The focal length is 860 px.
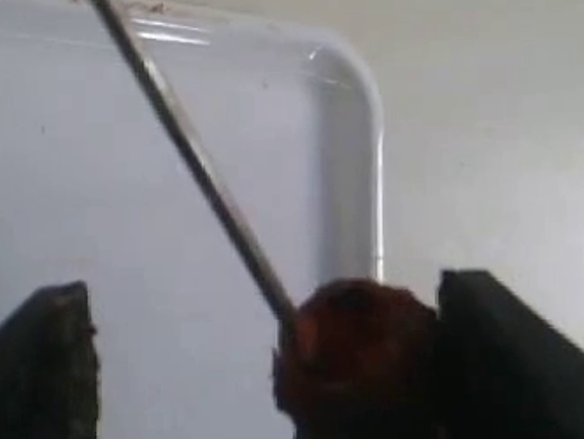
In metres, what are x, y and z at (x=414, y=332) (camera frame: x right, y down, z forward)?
(0.016, 0.014, 0.116)

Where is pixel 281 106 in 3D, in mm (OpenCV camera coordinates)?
(-3, -38, 291)

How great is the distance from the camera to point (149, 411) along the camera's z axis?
265mm

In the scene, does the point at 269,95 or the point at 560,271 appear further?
the point at 560,271

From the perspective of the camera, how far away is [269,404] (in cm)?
28.7

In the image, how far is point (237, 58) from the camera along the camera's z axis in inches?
11.07

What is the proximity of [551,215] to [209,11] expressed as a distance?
17.0 centimetres

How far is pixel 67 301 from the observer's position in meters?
0.109

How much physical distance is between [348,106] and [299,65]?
0.023 metres

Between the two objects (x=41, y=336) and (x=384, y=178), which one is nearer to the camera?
(x=41, y=336)

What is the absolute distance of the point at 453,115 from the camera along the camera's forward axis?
1.094 ft

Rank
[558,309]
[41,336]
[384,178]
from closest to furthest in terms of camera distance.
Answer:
[41,336] < [384,178] < [558,309]

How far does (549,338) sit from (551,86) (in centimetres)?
28.2

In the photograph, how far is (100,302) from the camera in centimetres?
25.7

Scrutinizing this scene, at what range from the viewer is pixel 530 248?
1.156ft

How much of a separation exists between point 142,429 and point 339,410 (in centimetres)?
16.4

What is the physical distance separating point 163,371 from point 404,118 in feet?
0.417

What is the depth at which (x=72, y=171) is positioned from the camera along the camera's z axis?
253 mm

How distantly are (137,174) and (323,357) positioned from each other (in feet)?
0.528

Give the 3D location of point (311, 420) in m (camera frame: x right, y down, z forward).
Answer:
(0.002, 0.025, 0.114)

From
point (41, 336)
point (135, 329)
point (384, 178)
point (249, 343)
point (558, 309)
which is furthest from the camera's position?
point (558, 309)

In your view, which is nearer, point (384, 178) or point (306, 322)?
point (306, 322)

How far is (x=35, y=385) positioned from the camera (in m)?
0.095
